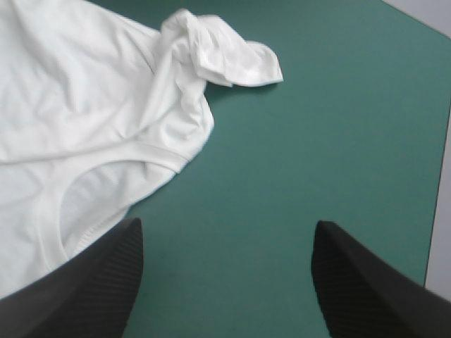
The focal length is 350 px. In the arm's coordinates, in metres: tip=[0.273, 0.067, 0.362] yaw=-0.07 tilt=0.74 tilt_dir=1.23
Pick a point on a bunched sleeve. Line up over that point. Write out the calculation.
Bunched sleeve: at (219, 55)
Going straight down, the gripper lands at: (161, 266)
Gap right in the picture ≈ 0.043 m
Gap up in the picture ≈ 0.235 m
Picture right, in the arm's axes = (cos(yaw), sin(yaw)) = (cos(-0.07), sin(-0.07)) = (0.998, -0.070)
Picture up, in the arm's axes = (-sin(yaw), cos(yaw)) = (0.070, 0.998)
Move = gap right × picture right + gap up × picture up = 0.043 × (0.998, -0.070) + 0.235 × (0.070, 0.998) = (0.059, 0.232) m
Goal = tip + move = (0.273, 0.067) + (0.059, 0.232) = (0.332, 0.299) m
Length of the move = √(0.059² + 0.232²) = 0.239 m
Lined up before the move (within 0.02 m)? 0.239 ≥ 0.02, so no
